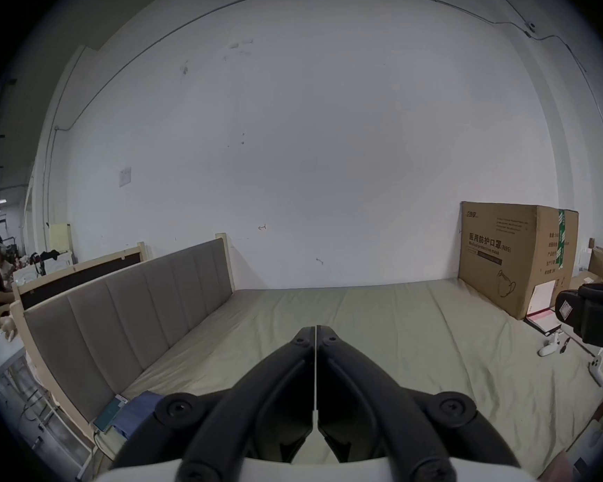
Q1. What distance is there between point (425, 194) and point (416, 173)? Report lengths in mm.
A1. My estimate is 130 mm.

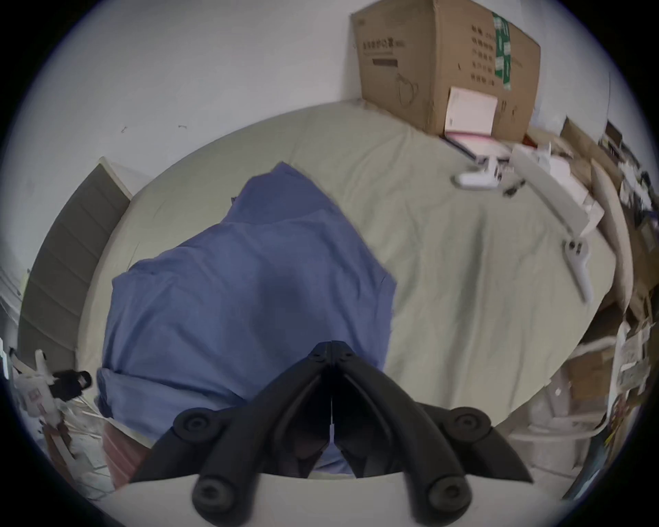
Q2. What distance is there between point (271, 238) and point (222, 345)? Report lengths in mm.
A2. My estimate is 146 mm.

